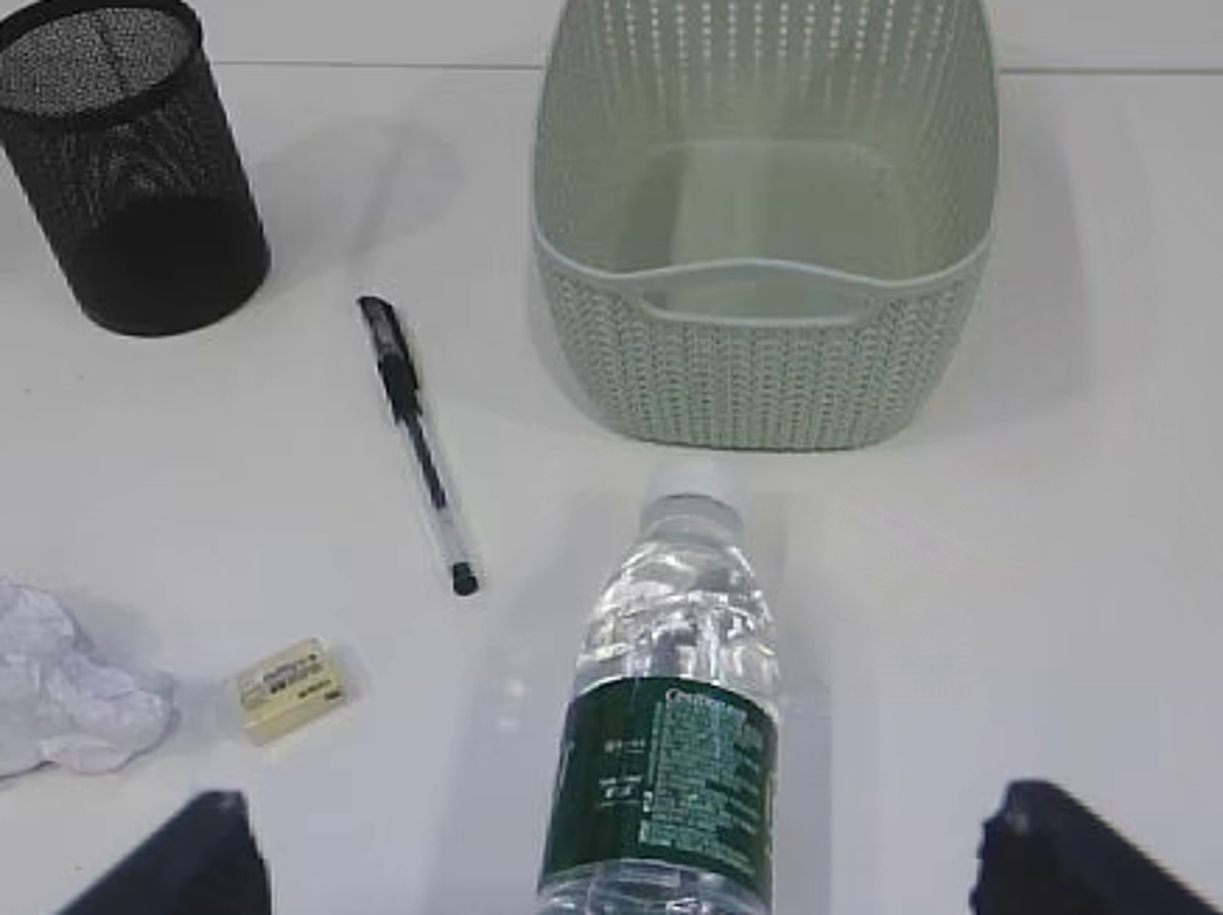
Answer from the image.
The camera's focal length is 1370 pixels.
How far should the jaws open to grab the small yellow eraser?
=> 31 mm
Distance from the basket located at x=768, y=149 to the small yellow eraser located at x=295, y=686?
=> 317 mm
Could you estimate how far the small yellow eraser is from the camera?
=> 429 mm
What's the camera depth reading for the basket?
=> 595 mm
